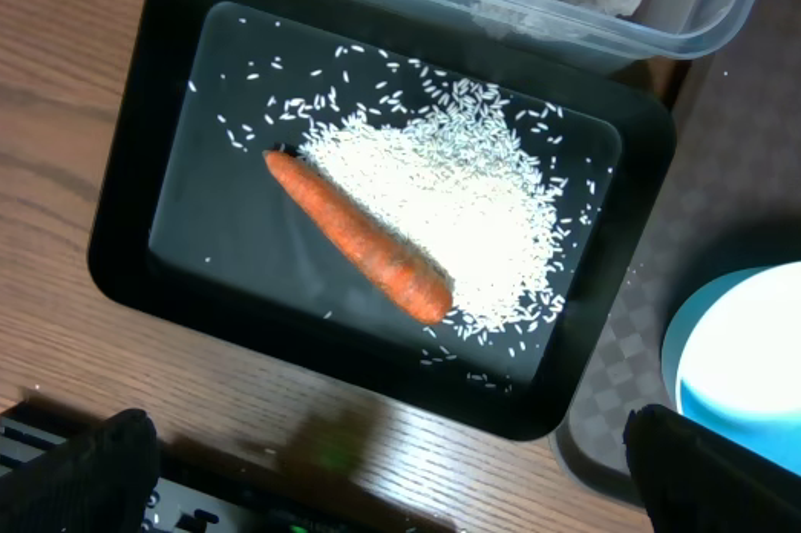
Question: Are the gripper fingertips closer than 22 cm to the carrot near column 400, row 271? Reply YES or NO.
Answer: YES

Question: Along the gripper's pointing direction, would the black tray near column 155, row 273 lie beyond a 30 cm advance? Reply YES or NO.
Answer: NO

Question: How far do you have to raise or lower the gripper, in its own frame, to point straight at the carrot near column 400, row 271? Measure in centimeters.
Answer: Down 5.1 cm

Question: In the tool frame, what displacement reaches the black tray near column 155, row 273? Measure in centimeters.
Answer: Left 14.2 cm / down 7.0 cm / forward 19.8 cm

